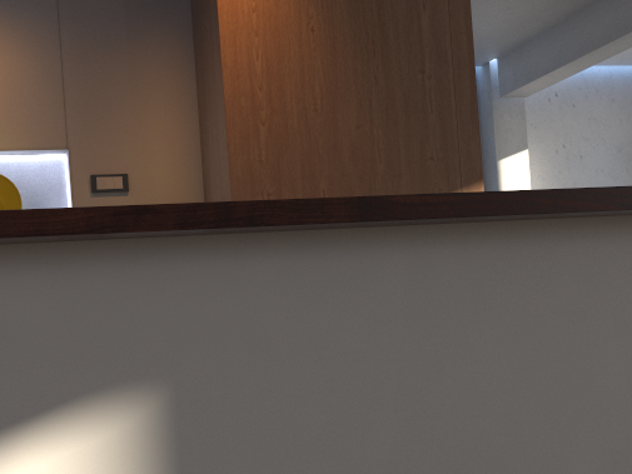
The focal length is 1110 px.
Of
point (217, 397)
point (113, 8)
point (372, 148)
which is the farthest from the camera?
point (113, 8)

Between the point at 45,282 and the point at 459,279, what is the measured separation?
841mm

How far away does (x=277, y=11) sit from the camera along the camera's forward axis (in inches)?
176

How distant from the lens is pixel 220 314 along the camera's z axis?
2169mm

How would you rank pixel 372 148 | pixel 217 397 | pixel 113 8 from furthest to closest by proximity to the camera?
pixel 113 8 > pixel 372 148 > pixel 217 397

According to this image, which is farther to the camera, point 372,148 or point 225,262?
point 372,148

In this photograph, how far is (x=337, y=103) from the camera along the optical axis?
451 centimetres

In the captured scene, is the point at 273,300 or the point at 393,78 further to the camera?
the point at 393,78

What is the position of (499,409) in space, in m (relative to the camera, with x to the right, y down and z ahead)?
(0.39, 0.36, 2.31)

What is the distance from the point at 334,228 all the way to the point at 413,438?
46 centimetres

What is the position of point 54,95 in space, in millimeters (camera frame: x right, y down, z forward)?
(-1111, -597, 4754)

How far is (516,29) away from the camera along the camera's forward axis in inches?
514

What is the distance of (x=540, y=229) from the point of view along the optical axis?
2.37 m

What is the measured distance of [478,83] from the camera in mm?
14965

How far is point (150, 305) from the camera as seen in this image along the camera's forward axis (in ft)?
7.00

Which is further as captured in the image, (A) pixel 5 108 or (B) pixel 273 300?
(A) pixel 5 108

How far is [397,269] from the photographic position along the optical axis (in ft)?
7.47

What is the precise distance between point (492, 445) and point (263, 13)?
2.60 m

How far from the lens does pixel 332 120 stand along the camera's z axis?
4.50 meters

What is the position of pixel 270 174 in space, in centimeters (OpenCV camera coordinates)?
(-18, -24, 440)

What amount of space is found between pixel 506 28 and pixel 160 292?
11379mm

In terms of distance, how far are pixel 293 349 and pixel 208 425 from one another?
0.74ft

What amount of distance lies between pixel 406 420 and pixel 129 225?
698 millimetres
